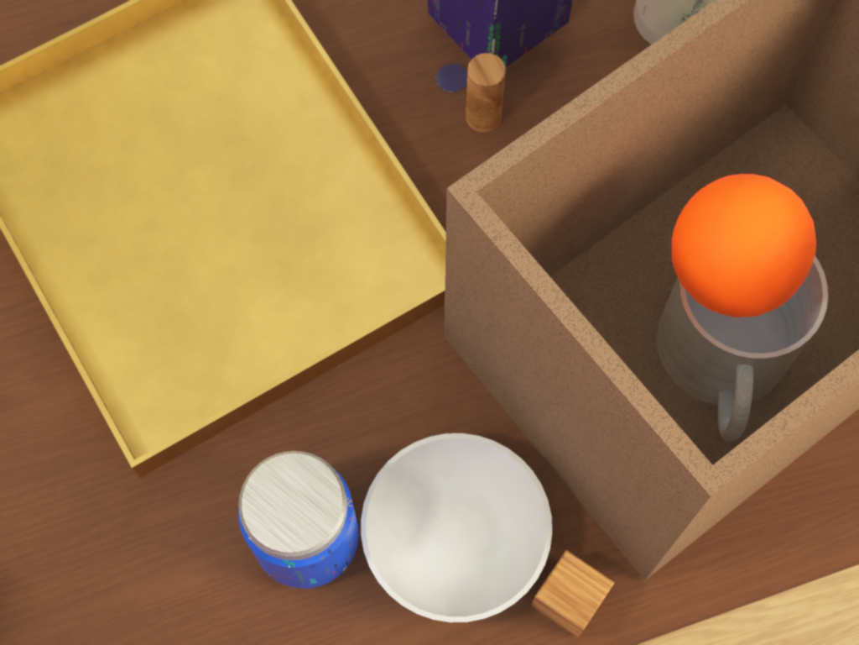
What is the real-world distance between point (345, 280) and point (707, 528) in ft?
0.920

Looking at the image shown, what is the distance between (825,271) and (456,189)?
0.331 metres

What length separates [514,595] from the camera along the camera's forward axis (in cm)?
83.2

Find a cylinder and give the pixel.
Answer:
[485,91]

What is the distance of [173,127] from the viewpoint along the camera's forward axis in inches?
38.25

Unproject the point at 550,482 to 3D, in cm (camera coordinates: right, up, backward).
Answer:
(7.6, -10.0, -88.7)

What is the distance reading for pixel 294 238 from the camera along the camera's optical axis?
942mm

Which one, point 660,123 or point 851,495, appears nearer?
point 660,123

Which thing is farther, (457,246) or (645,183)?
(645,183)

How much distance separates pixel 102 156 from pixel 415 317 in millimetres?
244

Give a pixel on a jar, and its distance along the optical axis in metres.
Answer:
(299, 519), 0.784 metres

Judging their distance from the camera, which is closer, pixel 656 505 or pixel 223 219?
pixel 656 505

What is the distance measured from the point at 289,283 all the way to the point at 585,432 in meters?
0.252

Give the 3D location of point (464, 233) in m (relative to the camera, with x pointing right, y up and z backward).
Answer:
(0.018, 0.046, -0.738)

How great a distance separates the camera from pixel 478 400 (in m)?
0.906

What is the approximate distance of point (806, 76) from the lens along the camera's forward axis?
0.933 meters

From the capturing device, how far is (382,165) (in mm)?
961

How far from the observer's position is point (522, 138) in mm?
725

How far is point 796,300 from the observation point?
0.881 meters
